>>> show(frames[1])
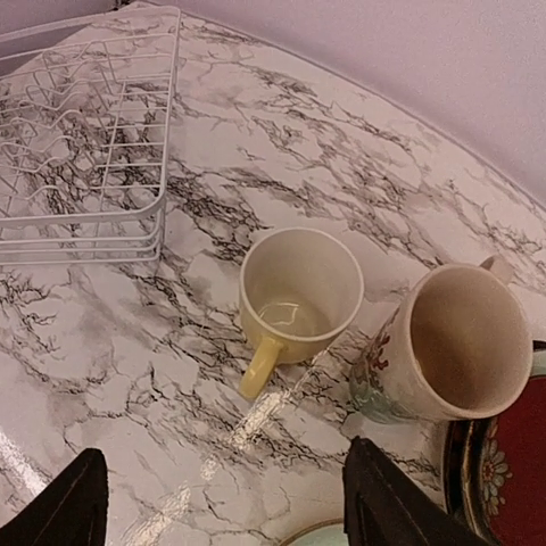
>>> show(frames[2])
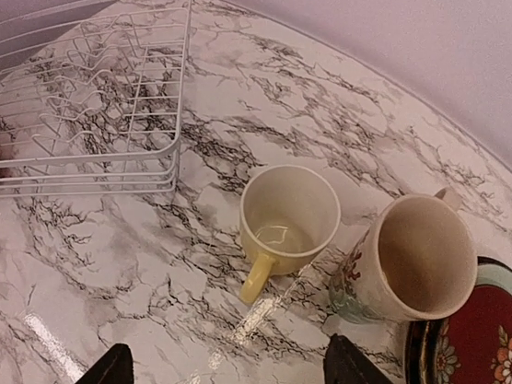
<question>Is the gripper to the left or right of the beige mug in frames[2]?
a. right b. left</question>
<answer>b</answer>
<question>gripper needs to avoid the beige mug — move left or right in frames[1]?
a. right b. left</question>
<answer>b</answer>
